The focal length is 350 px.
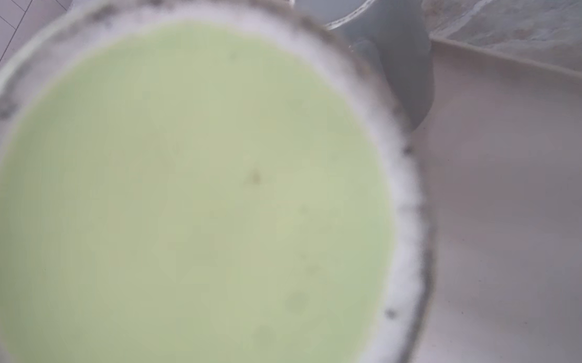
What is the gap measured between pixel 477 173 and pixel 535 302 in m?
0.07

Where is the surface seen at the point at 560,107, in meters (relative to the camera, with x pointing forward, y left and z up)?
(0.255, -0.144, 0.038)

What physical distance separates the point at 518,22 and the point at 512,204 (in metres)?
0.12

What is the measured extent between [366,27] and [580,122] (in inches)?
5.22

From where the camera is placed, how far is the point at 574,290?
21.7 centimetres

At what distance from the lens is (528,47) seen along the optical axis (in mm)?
279

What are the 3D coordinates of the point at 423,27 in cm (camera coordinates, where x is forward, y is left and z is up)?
(23.7, -7.0, 8.2)

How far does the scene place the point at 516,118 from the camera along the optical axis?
0.26m

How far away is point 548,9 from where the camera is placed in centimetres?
28.6

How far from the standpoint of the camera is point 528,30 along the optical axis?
0.934 ft

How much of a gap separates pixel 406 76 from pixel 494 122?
0.07m

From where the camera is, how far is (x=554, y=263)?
223 mm

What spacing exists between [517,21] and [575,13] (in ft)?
0.09

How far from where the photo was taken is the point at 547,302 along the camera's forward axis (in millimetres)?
217

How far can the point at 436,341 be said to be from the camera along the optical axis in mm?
221

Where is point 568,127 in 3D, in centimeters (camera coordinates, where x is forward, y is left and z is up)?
(25.0, -14.5, 2.7)

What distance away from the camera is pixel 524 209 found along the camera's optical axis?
9.36 inches
